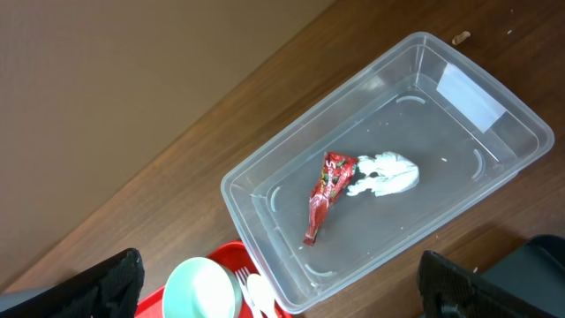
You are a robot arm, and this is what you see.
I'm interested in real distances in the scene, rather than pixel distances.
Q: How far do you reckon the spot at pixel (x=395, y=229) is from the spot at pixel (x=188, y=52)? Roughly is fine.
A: 0.39 meters.
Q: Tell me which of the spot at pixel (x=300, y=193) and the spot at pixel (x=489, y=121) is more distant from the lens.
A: The spot at pixel (x=300, y=193).
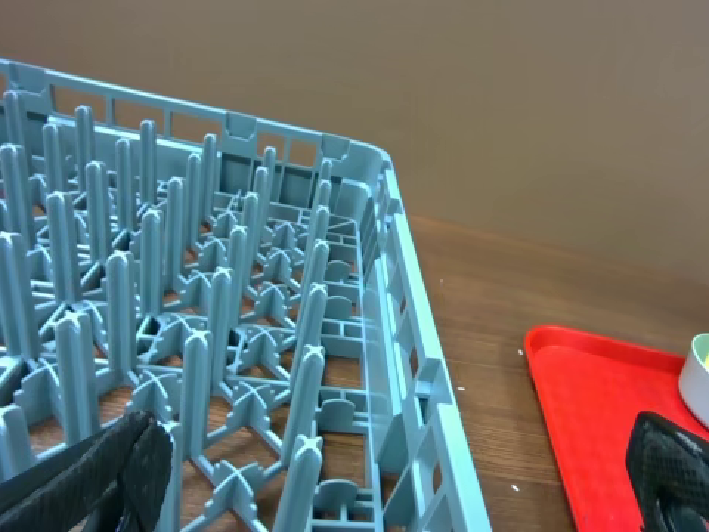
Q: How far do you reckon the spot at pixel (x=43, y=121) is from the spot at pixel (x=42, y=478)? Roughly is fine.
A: 0.47 meters.
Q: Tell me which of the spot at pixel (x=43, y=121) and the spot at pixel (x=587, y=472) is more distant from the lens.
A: The spot at pixel (x=43, y=121).
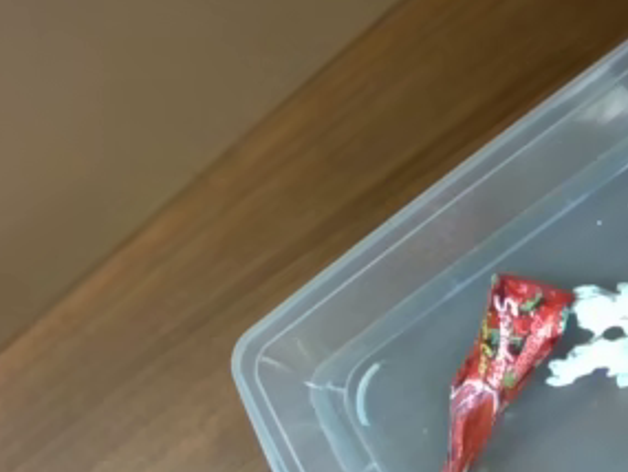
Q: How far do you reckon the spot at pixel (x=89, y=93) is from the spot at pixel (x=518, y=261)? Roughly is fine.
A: 0.28 meters.
